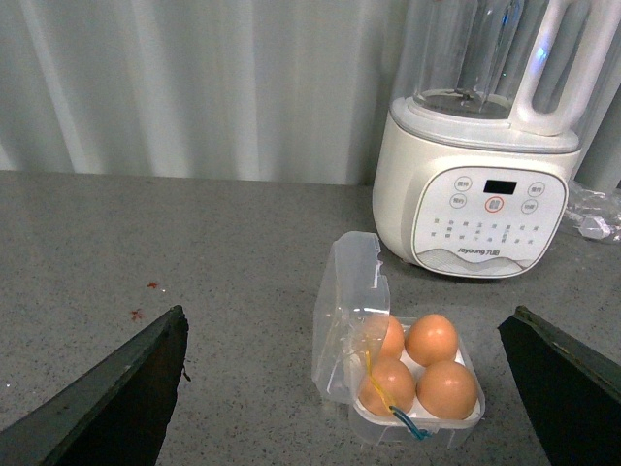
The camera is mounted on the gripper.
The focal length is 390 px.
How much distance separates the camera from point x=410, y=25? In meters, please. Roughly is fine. 0.44
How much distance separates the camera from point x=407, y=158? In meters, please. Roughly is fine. 0.42
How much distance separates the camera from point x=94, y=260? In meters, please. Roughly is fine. 0.47
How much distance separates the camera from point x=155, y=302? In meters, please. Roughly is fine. 0.41
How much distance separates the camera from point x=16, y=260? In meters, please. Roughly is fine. 0.46
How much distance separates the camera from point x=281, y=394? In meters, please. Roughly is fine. 0.32
